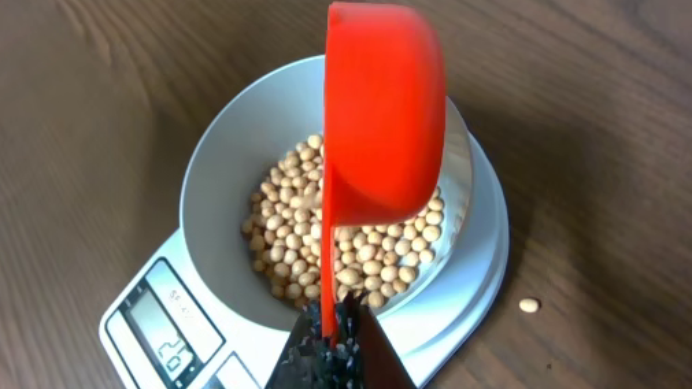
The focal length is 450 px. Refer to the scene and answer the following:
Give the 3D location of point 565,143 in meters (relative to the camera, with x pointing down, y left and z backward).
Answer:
(-0.027, -0.116, -0.241)

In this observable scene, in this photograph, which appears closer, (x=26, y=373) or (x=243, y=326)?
(x=243, y=326)

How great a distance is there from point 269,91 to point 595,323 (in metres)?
0.181

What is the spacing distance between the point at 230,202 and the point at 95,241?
0.151m

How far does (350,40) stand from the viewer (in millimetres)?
103

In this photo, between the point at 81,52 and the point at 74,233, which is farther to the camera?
the point at 81,52

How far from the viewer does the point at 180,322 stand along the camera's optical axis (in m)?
0.234

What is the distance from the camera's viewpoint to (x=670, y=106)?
0.772 feet

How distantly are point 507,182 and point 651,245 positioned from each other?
0.227 feet

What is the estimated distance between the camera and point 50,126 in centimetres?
35.7

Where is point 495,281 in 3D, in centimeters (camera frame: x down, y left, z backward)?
(3.9, -6.6, -20.1)

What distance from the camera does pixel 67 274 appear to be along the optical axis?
0.291 metres

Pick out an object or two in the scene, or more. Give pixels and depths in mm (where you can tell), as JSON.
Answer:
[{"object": "scoop", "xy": [382, 107], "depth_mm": 99}, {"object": "bowl", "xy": [219, 176], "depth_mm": 202}, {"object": "beans", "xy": [341, 232]}]

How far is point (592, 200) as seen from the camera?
226mm

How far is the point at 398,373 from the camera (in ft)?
0.221

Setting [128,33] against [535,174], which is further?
[128,33]

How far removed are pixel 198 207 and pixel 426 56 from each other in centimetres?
12.4

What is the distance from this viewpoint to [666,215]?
0.215 meters
